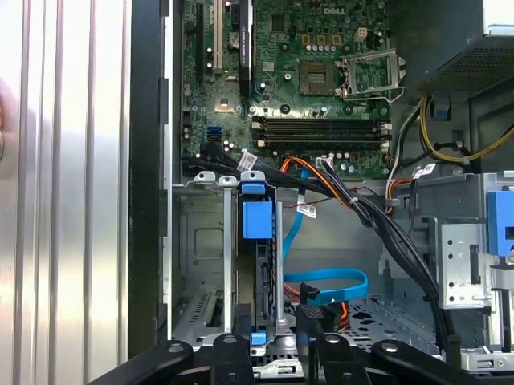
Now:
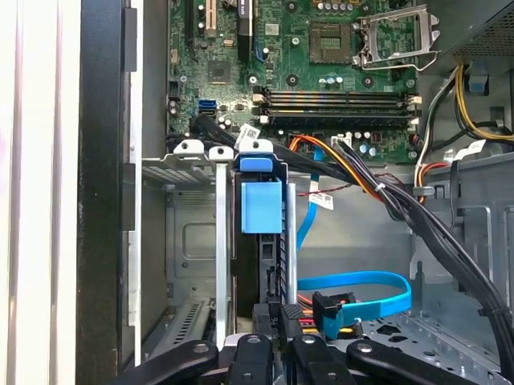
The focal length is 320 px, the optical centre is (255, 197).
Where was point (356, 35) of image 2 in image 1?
[338, 71]
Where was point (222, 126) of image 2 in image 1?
[227, 148]
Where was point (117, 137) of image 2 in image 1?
[156, 172]
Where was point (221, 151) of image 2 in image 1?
[227, 180]
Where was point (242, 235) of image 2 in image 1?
[243, 240]
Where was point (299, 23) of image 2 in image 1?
[291, 61]
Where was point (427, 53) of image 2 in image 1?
[396, 88]
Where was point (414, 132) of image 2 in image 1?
[386, 152]
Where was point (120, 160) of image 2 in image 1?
[158, 188]
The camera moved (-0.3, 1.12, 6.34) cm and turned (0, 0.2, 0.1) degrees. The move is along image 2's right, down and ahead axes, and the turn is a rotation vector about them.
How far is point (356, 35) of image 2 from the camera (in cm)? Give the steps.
Same point in image 1: (338, 71)
Lens distortion: small
Corrected for the turn = (338, 71) rotated by (0, -0.2, -0.1) degrees = (337, 71)
Disparity in y = 71 − 35 = 36 px
Pixels from centre = 71 − 197 = -126 px
Depth = (focal length × move down − pixels from centre × move ahead) / disparity = (320 × 1.12 − (-126) × 6.34) / 36 = (358.4 − (-798.84)) / 36 = 1157.24 / 36 = 32.1 cm
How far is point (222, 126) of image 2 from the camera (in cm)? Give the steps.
Same point in image 1: (227, 148)
Lens distortion: small
Corrected for the turn = (227, 148) rotated by (0, -0.2, -0.1) degrees = (226, 148)
Disparity in y = 148 − 126 = 22 px
Pixels from centre = 148 − 197 = -49 px
Depth = (focal length × move down − pixels from centre × move ahead) / disparity = (320 × 1.12 − (-49) × 6.34) / 22 = (358.4 − (-310.66)) / 22 = 669.06 / 22 = 30.4 cm
